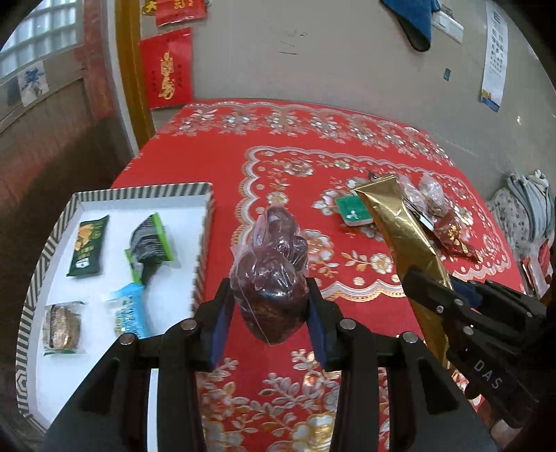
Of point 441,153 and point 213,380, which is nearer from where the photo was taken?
point 213,380

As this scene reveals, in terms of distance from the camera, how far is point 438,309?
0.094m

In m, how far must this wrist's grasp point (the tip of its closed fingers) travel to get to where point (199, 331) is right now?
0.062

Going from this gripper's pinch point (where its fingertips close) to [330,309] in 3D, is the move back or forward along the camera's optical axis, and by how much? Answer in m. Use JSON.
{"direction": "back", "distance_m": 0.043}

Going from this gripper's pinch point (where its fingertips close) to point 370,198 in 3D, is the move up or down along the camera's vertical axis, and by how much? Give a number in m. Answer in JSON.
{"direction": "up", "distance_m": 0.056}

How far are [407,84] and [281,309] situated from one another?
0.792m

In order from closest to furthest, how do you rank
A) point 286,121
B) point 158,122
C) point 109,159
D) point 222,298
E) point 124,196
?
1. point 222,298
2. point 124,196
3. point 286,121
4. point 109,159
5. point 158,122

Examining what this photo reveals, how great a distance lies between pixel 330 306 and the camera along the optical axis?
9.0 cm

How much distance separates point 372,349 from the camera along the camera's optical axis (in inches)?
2.39

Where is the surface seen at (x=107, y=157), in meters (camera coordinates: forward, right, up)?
(0.484, -0.475, 0.210)

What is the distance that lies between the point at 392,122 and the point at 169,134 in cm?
67.4

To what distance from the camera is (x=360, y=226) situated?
26.0cm

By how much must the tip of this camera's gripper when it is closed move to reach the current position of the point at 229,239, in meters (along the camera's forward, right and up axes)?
(0.105, -0.041, 0.023)

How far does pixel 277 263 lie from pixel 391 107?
75.2 cm

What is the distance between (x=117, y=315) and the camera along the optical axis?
144 millimetres

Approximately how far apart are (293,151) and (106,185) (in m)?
0.543

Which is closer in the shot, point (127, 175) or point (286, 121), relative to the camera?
point (127, 175)

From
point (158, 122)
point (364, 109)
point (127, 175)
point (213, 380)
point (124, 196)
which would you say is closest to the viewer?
point (213, 380)

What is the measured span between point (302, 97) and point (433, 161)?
1.402 ft

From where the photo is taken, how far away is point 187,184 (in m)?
0.232

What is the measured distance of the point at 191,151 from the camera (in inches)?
13.81

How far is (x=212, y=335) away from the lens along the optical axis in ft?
0.244

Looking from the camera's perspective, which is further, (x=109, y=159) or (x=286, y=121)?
(x=109, y=159)

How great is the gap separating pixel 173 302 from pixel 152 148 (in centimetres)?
32.1

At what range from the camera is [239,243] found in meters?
0.232

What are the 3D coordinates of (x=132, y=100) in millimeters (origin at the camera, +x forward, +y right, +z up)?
(480, -420, 396)

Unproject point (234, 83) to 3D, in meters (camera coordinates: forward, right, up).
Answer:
(0.535, -0.101, 0.437)
